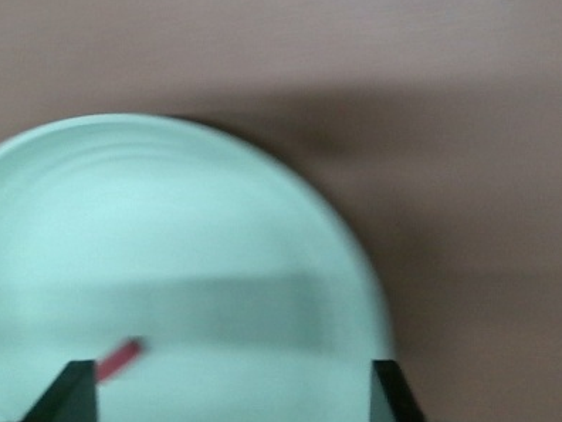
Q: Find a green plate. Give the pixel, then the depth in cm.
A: column 136, row 208, 22.9 cm
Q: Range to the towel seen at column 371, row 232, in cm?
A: I can't find the towel in this picture.
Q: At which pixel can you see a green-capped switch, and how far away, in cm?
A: I can't tell, because I don't see any green-capped switch.
